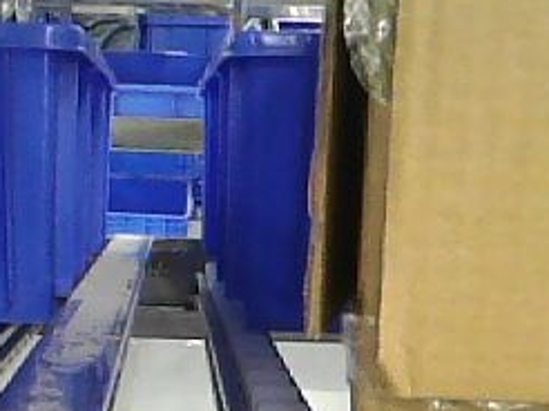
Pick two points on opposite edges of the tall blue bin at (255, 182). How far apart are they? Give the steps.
True size ~ 16.8 cm
Edges: (248, 322), (263, 32)
Apparent size = sqrt((263 - 248)**2 + (322 - 32)**2) = 290 px
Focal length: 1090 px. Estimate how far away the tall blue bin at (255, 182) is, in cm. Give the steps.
Distance from the camera = focal length * true size / apparent size = 1090 * 16.8 / 290 = 63.1 cm
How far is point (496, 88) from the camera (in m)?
0.295
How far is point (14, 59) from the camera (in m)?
0.605
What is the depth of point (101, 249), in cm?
94.1
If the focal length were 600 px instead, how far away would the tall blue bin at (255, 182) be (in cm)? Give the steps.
Distance from the camera = focal length * true size / apparent size = 600 * 16.8 / 290 = 34.8 cm
